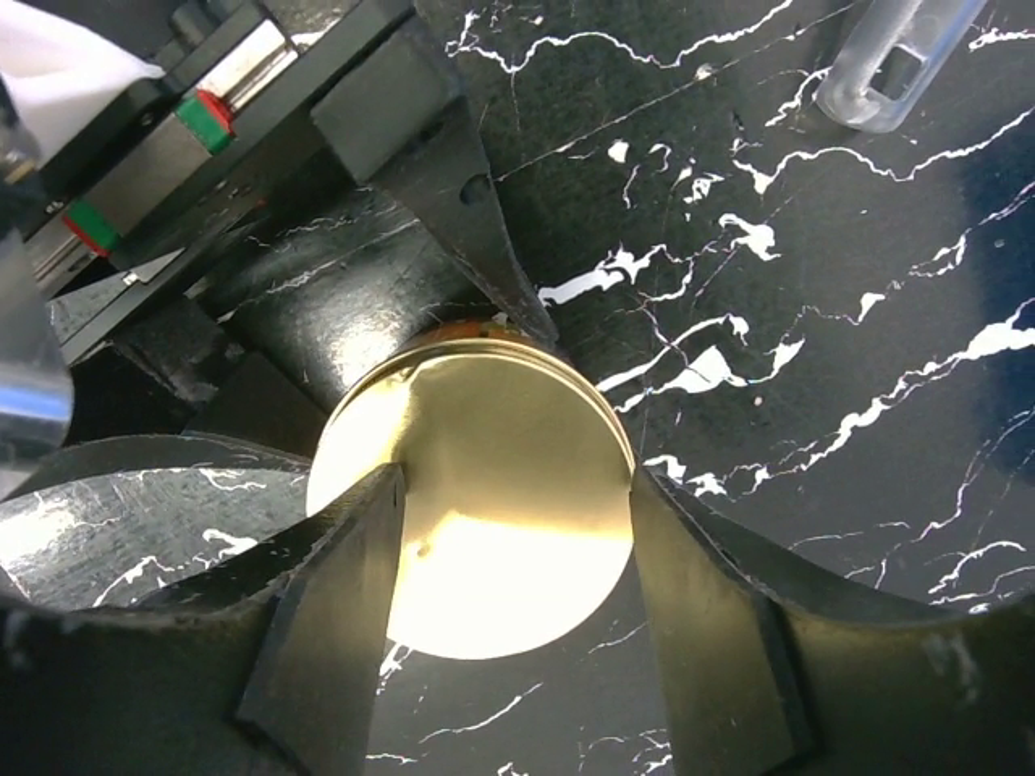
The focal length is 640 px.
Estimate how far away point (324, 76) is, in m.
0.088
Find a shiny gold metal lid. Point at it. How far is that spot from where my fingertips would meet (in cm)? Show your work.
Where the fingertips would meet: at (516, 477), depth ~ 14.9 cm
Shiny gold metal lid: at (515, 456), depth ~ 15.2 cm
Ahead = object depth - fingertip depth = 15.2 - 14.9 = 0.3 cm
Right of the fingertips ~ 0.0 cm
Down from the fingertips ~ -0.5 cm
Straight-line distance = sqrt(ahead**2 + right**2 + down**2) = sqrt(0.3**2 + 0.0**2 + (-0.5)**2) = 0.6 cm
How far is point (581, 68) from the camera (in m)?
0.198
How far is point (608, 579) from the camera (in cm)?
16.0
